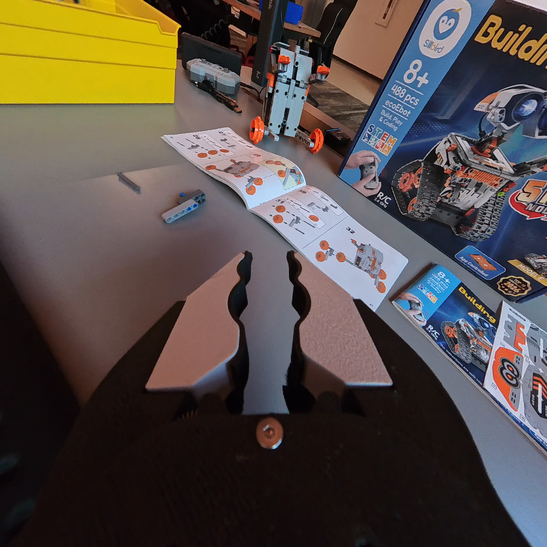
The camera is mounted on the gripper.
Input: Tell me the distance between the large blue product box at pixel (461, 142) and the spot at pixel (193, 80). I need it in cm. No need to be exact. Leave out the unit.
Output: 51
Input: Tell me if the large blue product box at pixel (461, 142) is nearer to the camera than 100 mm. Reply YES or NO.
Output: NO.
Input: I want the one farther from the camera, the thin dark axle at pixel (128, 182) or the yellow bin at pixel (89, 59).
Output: yellow bin
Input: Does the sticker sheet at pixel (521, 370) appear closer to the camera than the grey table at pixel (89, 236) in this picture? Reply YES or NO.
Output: NO.
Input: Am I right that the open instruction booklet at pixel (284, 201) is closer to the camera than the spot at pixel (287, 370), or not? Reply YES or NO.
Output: NO.
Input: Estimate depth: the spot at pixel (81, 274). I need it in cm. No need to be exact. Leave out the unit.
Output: 18
